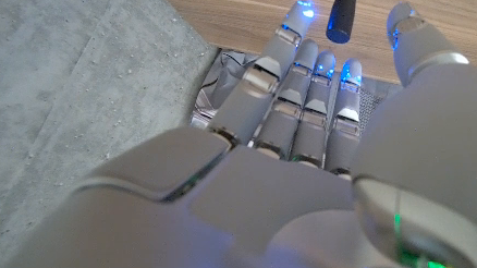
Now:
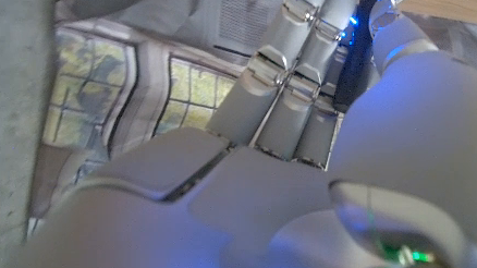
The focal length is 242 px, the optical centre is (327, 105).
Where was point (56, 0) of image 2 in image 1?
[200, 88]
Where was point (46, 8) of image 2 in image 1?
[191, 94]
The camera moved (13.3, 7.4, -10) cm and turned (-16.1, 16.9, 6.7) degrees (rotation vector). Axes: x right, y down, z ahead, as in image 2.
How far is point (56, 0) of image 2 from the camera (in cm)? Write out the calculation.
In image 1: (200, 88)
Lens distortion: small, but non-square pixels can throw off triangulation
Depth ≈ 50.3 cm
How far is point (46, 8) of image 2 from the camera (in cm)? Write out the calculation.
In image 1: (191, 94)
Lens distortion: small, but non-square pixels can throw off triangulation
Depth ≈ 48.9 cm
